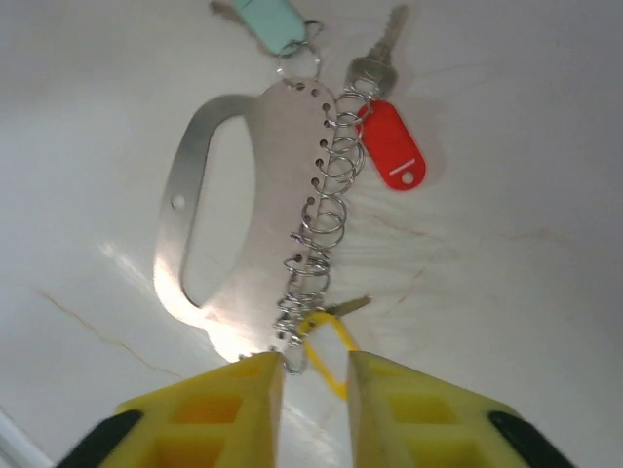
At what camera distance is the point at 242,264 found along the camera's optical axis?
20.0 centimetres

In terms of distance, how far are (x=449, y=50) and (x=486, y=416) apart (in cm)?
18.5

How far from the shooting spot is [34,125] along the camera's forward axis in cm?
21.3

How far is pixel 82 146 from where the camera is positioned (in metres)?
0.210

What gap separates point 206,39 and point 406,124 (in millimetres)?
116

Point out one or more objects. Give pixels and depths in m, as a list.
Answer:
- yellow tag [320, 320]: 0.194 m

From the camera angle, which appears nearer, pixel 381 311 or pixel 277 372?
pixel 277 372

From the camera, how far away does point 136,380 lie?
204mm

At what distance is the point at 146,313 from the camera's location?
204 millimetres

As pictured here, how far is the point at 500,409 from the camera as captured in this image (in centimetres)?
6.5

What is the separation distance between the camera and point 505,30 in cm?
19.1

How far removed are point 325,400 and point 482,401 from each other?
14.0cm

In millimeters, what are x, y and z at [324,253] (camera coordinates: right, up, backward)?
(6, -10, -196)

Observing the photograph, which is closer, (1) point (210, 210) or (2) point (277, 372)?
(2) point (277, 372)

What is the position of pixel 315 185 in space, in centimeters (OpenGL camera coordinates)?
(0.2, 2.5, -19.9)

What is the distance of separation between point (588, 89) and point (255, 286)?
0.631 ft

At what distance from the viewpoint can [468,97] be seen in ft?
0.631
